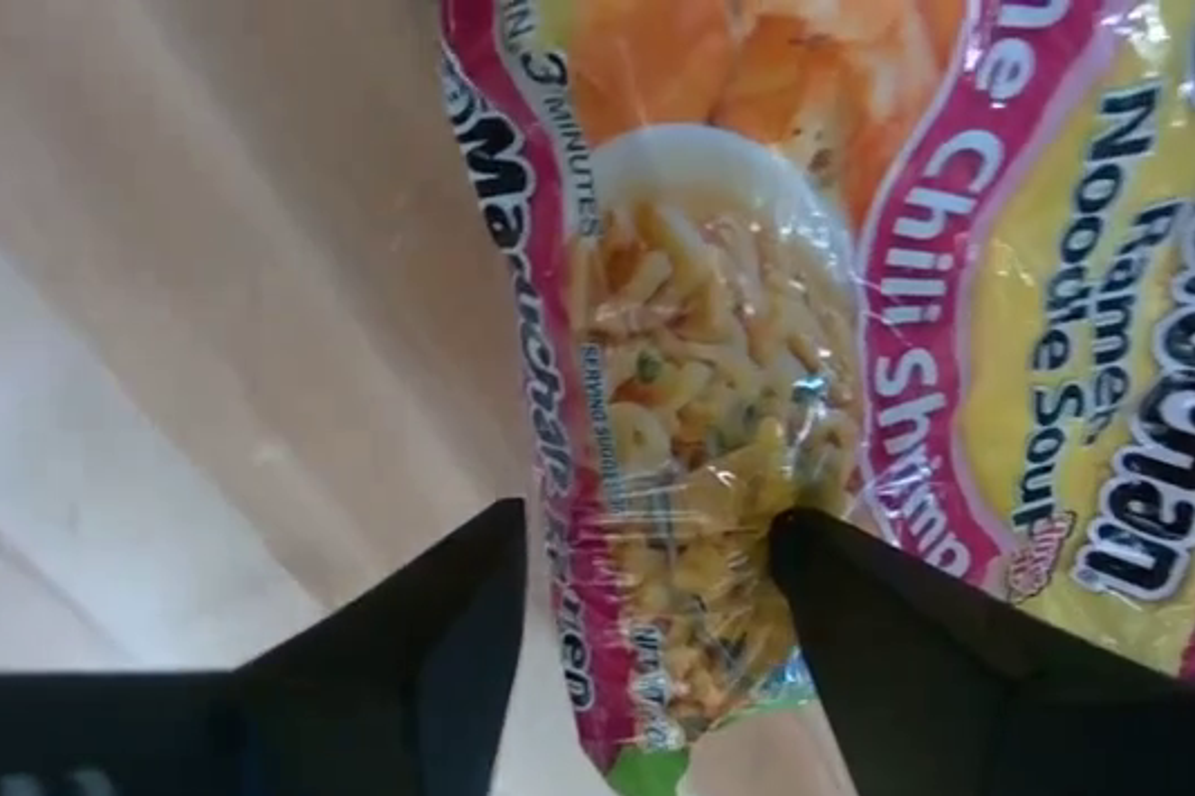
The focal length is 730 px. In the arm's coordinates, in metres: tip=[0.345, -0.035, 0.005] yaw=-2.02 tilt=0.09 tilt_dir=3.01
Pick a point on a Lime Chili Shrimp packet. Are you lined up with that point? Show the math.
Lime Chili Shrimp packet: pixel (895, 227)
Where the gripper would land: (665, 529)
Offset right in the image ≈ 0.027 m
Offset up in the image ≈ 0.045 m
Image right, in the arm's axes = (cos(yaw), sin(yaw)) = (cos(-2.02), sin(-2.02)) = (-0.434, -0.901)
Image up, in the arm's axes = (-sin(yaw), cos(yaw)) = (0.901, -0.434)
Move = offset right × image right + offset up × image up = 0.027 × (-0.434, -0.901) + 0.045 × (0.901, -0.434) = (0.029, -0.044) m
Goal = tip + move = (0.345, -0.035) + (0.029, -0.044) = (0.374, -0.079) m
Length of the move = √(0.029² + (-0.044)²) = 0.053 m
Lined up (within 0.02 m)? 0.053 ≥ 0.02, so no
